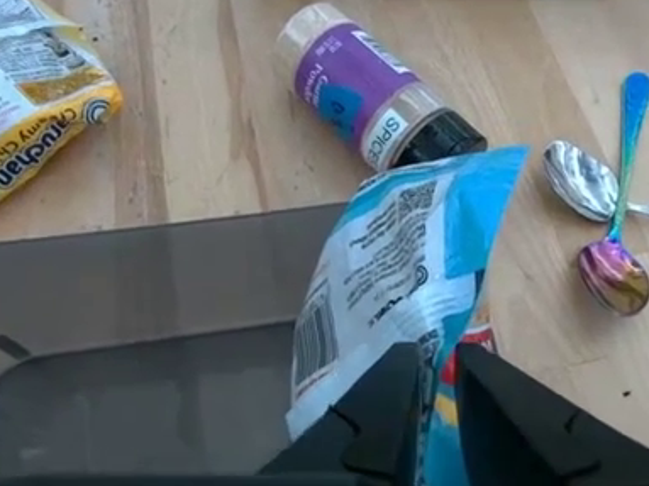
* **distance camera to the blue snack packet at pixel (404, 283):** 11.8 cm
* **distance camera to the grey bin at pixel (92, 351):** 23.9 cm
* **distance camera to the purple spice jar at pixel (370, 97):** 25.3 cm
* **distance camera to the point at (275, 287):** 25.3 cm
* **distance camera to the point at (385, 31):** 33.4 cm
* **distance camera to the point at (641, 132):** 30.0 cm
